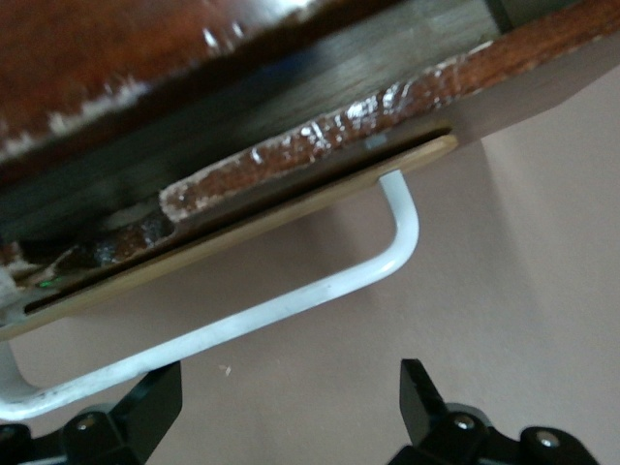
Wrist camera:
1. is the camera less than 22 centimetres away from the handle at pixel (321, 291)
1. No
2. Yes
2.
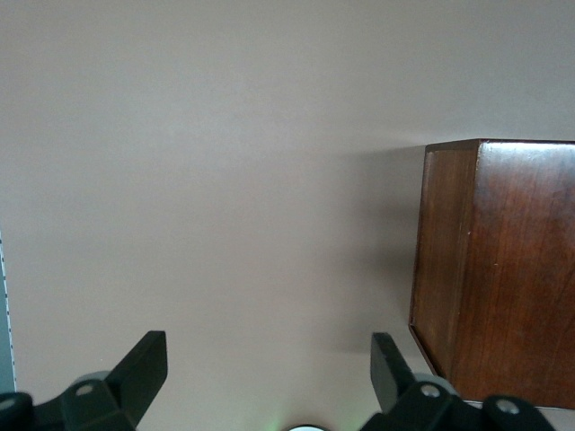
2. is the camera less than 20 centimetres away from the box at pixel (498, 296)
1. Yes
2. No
2.
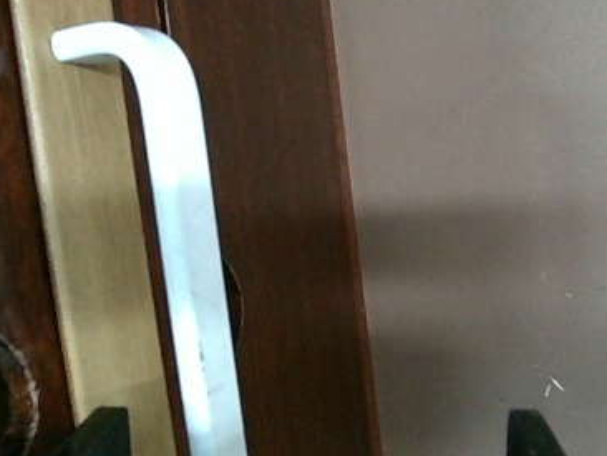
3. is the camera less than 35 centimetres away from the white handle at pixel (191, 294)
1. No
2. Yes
2.
